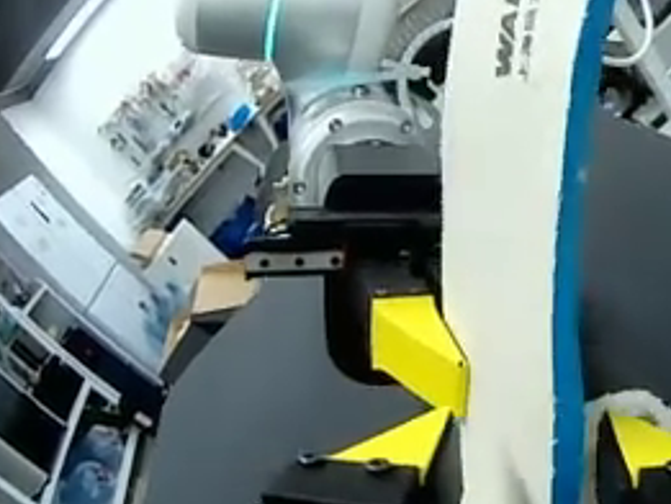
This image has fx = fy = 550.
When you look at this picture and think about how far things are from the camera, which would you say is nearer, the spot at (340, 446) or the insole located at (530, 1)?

The insole located at (530, 1)

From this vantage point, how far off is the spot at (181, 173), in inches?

Approximately 189.1in

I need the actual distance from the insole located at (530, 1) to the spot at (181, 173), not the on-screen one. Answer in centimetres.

Approximately 497.6cm

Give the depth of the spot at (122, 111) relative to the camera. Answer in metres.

Approximately 4.823m

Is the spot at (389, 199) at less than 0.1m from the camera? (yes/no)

No

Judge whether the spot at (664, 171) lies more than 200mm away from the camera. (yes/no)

Yes

